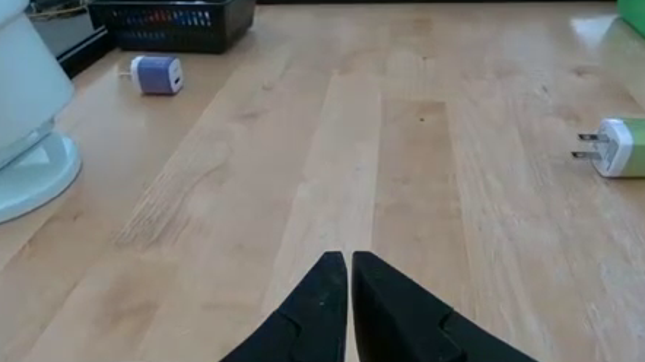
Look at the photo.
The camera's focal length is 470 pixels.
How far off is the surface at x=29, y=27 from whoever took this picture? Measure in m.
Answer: Estimated at 0.256 metres.
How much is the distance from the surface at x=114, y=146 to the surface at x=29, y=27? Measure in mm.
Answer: It comes to 98 millimetres.
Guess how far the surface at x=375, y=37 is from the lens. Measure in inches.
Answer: About 19.5 inches.
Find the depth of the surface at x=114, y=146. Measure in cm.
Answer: It's about 33.0 centimetres away.
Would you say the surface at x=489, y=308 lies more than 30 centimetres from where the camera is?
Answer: no
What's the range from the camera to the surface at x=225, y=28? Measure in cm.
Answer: I'd estimate 45.9 centimetres.
